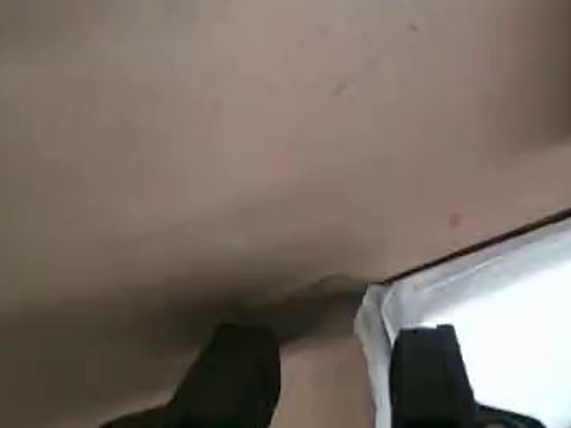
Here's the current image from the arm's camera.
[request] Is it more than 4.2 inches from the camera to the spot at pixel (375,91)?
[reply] yes
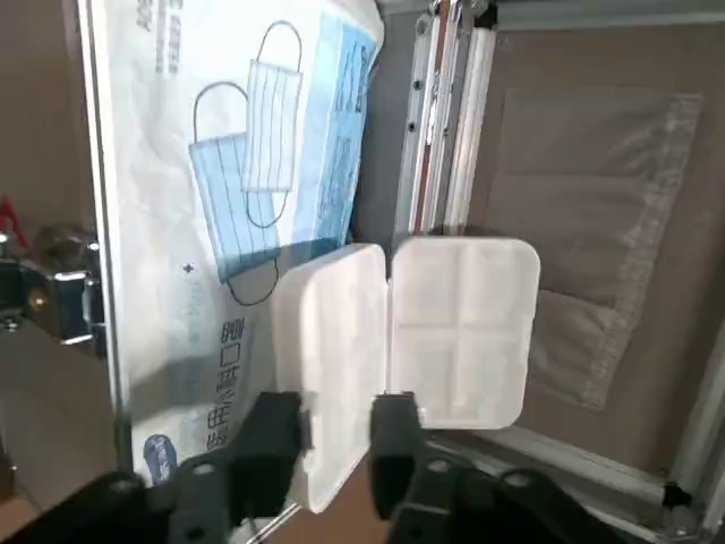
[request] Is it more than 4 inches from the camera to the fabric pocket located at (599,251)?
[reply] yes
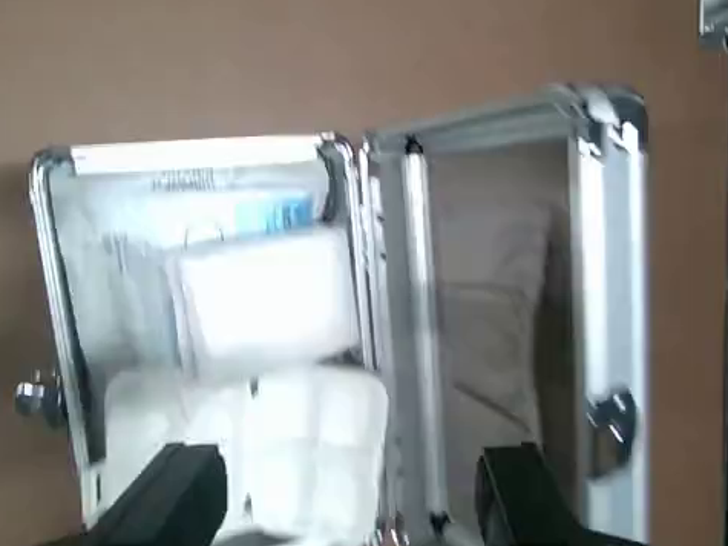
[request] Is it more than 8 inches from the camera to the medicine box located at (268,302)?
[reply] yes
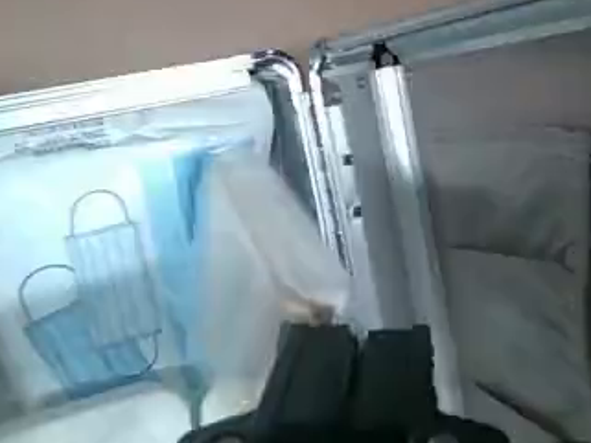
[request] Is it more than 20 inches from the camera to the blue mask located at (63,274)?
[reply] no
